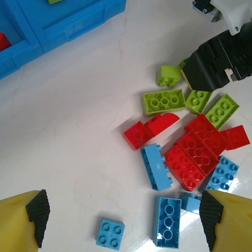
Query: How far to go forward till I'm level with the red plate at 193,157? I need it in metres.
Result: Roughly 0.195 meters
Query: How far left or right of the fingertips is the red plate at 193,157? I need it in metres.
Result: Right 0.106 meters
